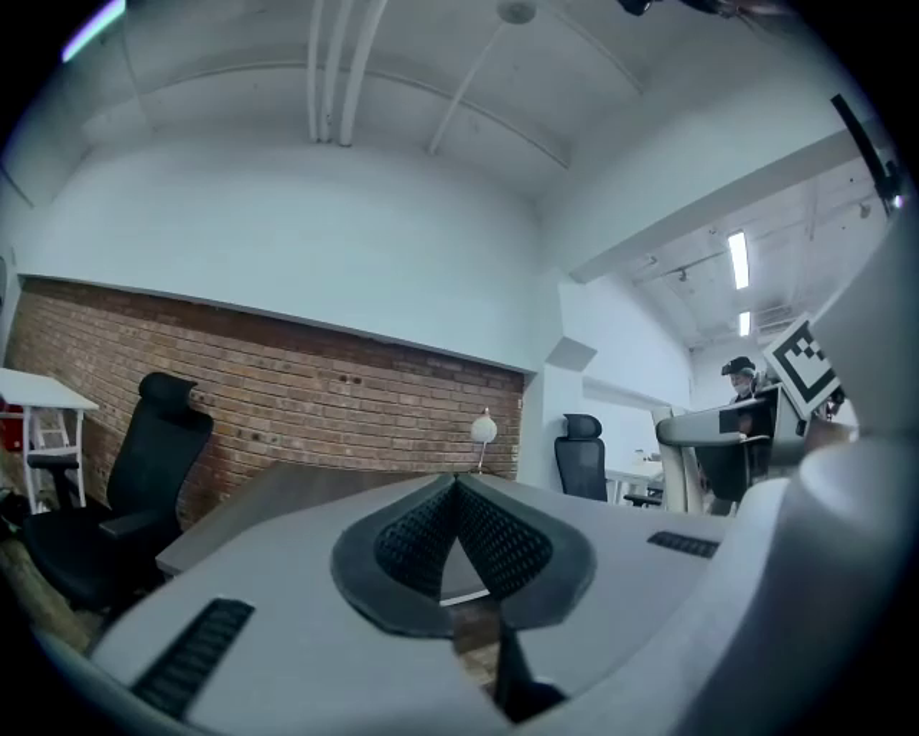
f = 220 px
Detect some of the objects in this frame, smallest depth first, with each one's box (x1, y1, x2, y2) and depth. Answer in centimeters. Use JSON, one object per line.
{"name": "white round lamp", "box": [471, 407, 497, 474], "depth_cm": 103.2}
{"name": "black office chair", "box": [554, 414, 662, 506], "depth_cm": 114.2}
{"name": "white desk", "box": [605, 461, 663, 505], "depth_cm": 137.9}

